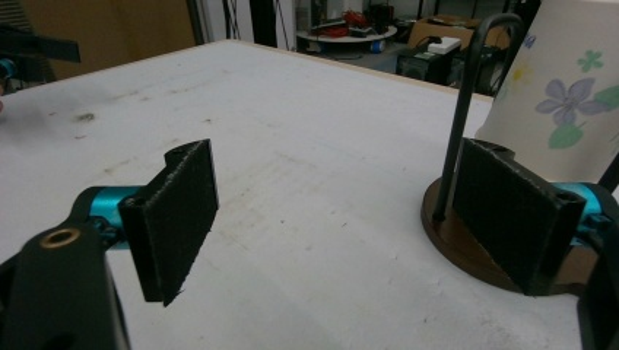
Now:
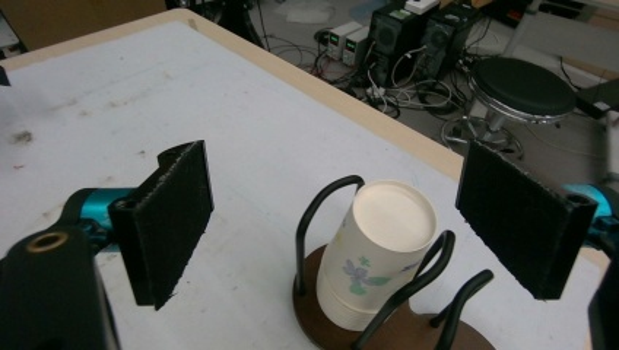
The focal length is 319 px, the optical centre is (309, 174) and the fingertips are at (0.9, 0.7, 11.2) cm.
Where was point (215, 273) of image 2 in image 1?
[315, 212]
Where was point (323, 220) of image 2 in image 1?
[428, 159]
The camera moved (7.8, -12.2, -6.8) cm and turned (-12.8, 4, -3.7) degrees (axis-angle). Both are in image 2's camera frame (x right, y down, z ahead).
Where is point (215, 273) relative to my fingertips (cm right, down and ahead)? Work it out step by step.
Match in image 1: (315, 212)
Lens distortion: small
With the camera's turn undone = (315, 212) rotated by (12.8, -4, 3.7) degrees = (292, 140)
Disparity in y = 140 - 273 = -133 px
Pixels from centre = 140 - 174 = -34 px
Depth = (focal length · move down - pixels from centre · move ahead) / disparity = (319 · (-12.2) - (-34) · (-6.8)) / (-133) = (-3891.8 - 231.2) / (-133) = -4123 / (-133) = 31.0 cm
Right of the camera = (x - centre x) · depth / focal length = (215 - 309) · 31.0 / 319 = -9.1 cm
Down from the camera = (y - centre y) · depth / focal length = (273 - 174) · 31.0 / 319 = 9.6 cm
From the fingertips = (right, down, depth) - fingertips = (-9.1, 9.6, 31.0) - (0.9, 0.7, 11.2) = (-10.0, 8.9, 19.8) cm
Is that point where the fingertips would close? no
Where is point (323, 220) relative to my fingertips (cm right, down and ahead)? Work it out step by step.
Match in image 1: (428, 159)
Lens distortion: small
With the camera's turn undone = (428, 159) rotated by (12.8, -4, 3.7) degrees = (410, 94)
Disparity in y = 94 - 220 = -126 px
Pixels from centre = 94 - 174 = -80 px
Depth = (focal length · move down - pixels from centre · move ahead) / disparity = (319 · (-12.2) - (-80) · (-6.8)) / (-126) = (-3891.8 - 544) / (-126) = -4435.8 / (-126) = 35.2 cm
Right of the camera = (x - centre x) · depth / focal length = (323 - 309) · 35.2 / 319 = 1.5 cm
Down from the camera = (y - centre y) · depth / focal length = (220 - 174) · 35.2 / 319 = 5.1 cm
From the fingertips = (right, down, depth) - fingertips = (1.5, 5.1, 35.2) - (0.9, 0.7, 11.2) = (0.6, 4.4, 24.0) cm
Is that point where the fingertips would close? no
